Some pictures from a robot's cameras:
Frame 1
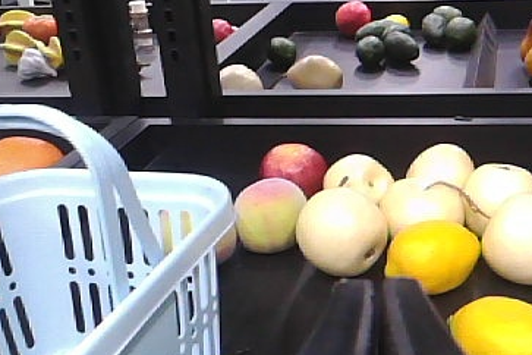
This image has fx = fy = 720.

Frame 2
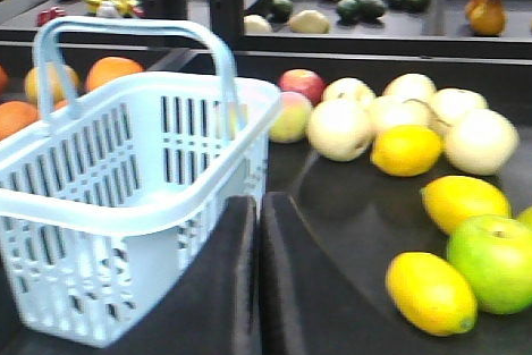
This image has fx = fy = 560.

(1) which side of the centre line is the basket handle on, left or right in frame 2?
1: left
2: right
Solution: 1
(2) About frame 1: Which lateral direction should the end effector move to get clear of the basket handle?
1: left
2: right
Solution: 2
